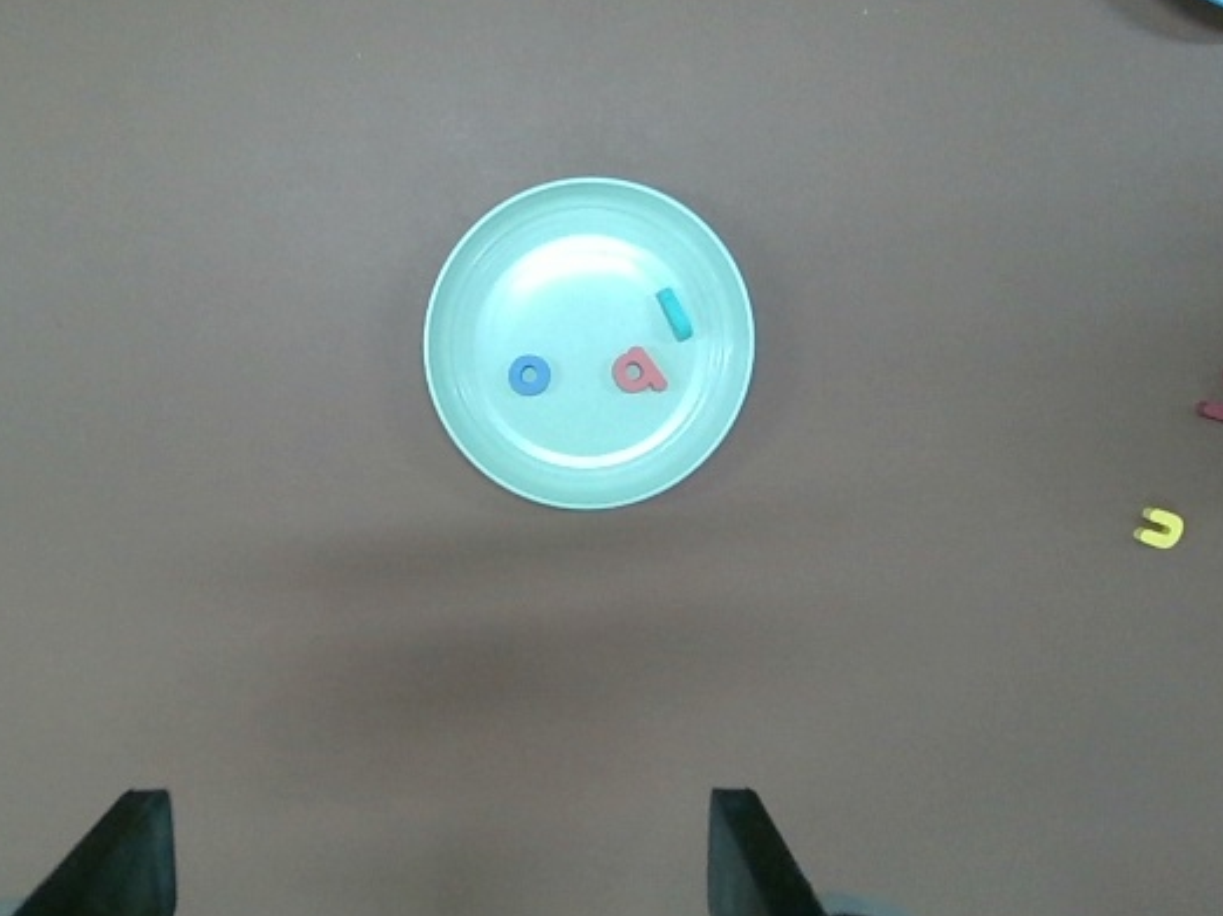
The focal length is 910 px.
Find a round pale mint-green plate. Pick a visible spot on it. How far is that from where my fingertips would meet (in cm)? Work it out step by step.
Where the fingertips would meet: at (444, 810), depth ≈ 16.4 cm
Round pale mint-green plate: at (584, 270), depth ≈ 55.4 cm
Ahead = object depth - fingertip depth = 55.4 - 16.4 = 39.0 cm
Right of the fingertips ≈ 6.1 cm
Down from the fingertips ≈ -18.2 cm
Distance = √(ahead² + right² + down²) = √(39.0² + 6.1² + (-18.2)²) = 43.5 cm
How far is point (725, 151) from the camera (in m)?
0.55
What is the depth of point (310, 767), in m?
0.61
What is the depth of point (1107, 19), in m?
0.53
